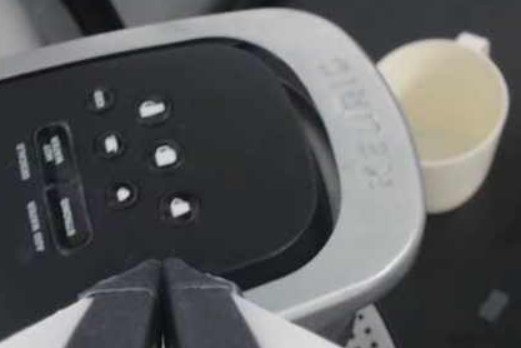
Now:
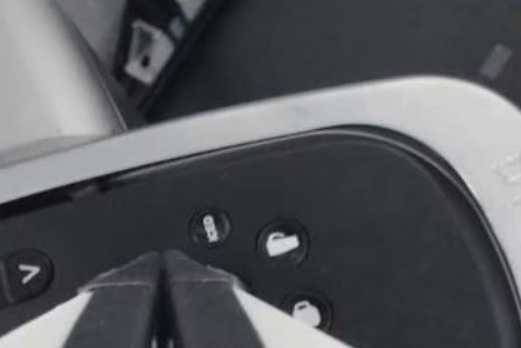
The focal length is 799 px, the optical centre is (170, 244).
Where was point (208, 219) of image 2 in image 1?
[98, 93]
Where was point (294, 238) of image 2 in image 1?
[161, 104]
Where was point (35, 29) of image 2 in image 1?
out of view
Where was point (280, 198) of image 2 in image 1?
[154, 80]
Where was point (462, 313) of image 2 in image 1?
[285, 154]
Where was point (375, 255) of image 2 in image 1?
[222, 116]
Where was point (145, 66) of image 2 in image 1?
hidden
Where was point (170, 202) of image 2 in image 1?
[73, 84]
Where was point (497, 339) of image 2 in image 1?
[312, 173]
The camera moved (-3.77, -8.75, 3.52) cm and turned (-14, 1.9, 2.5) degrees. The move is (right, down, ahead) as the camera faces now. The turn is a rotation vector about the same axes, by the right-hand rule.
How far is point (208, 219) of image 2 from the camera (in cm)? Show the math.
Same point in image 1: (98, 93)
Lens distortion: small
Corrected for the turn = (98, 93) rotated by (14, -1.9, -2.5) degrees = (53, -120)
Shift in y = -120 - 219 = -339 px
Pixels from centre = -120 - 244 = -364 px
Depth = (focal length * move down - pixels from centre * move ahead) / shift = (799 * (-8.75) - (-364) * 3.52) / (-339) = (-6991.25 - (-1281.28)) / (-339) = -5709.97 / (-339) = 16.8 cm
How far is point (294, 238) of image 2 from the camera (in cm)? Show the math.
Same point in image 1: (161, 104)
Lens distortion: small
Corrected for the turn = (161, 104) rotated by (14, -1.9, -2.5) degrees = (122, -110)
Shift in y = -110 - 238 = -348 px
Pixels from centre = -110 - 244 = -354 px
Depth = (focal length * move down - pixels from centre * move ahead) / shift = (799 * (-8.75) - (-354) * 3.52) / (-348) = (-6991.25 - (-1246.08)) / (-348) = -5745.17 / (-348) = 16.5 cm
